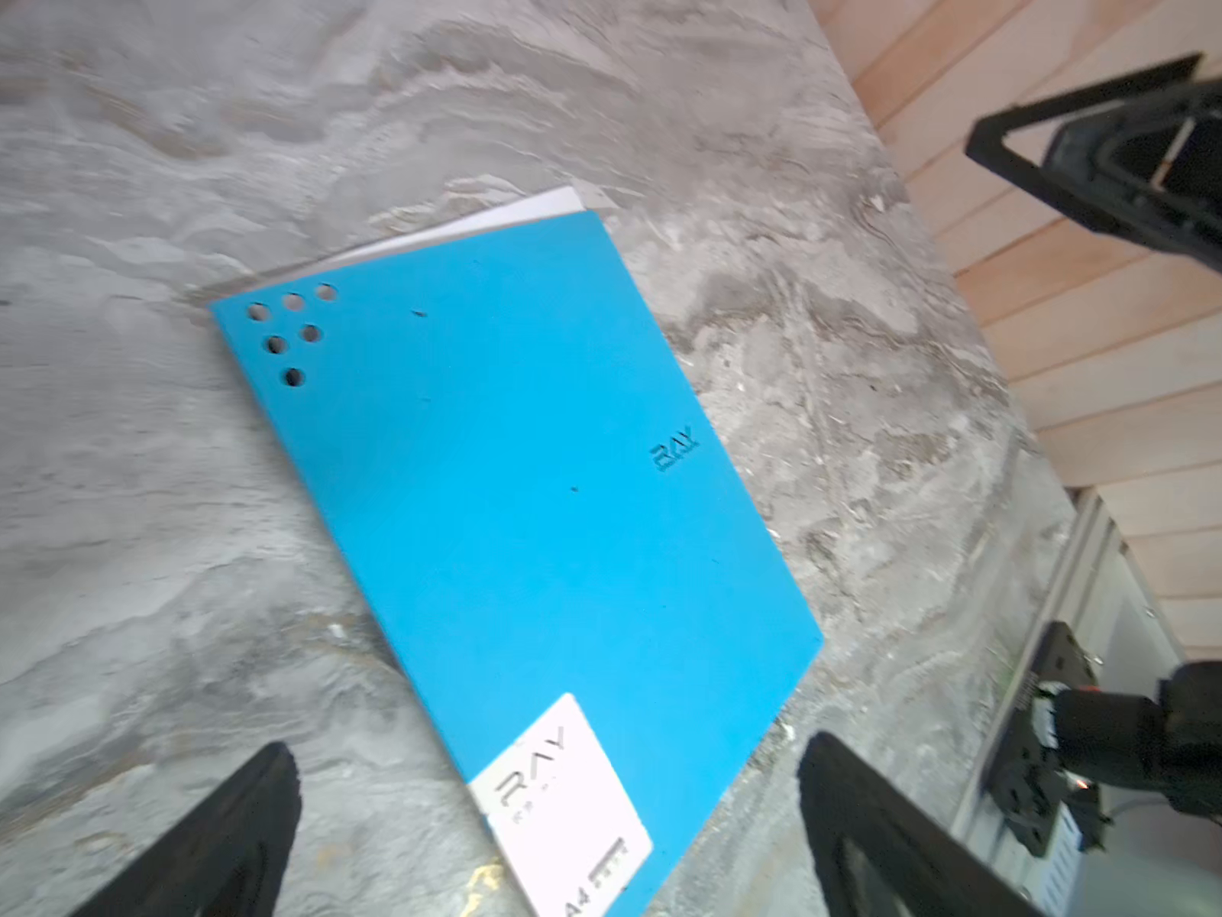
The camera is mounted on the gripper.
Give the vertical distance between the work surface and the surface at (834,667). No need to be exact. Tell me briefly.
It's 0 cm up.
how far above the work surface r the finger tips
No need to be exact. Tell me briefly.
I'd estimate 16 cm.
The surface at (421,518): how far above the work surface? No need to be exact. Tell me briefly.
Its height is 2 cm.
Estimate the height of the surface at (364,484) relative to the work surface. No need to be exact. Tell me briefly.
Its height is 2 cm.
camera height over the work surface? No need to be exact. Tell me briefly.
It's 25 cm up.
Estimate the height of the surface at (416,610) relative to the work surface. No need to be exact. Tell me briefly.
It's 2 cm up.
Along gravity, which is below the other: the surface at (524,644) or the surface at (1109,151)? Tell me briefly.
The surface at (524,644) is lower.
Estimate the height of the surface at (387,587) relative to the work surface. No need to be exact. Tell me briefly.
Its height is 2 cm.
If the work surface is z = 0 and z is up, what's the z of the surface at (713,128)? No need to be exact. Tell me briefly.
Its height is 0 cm.
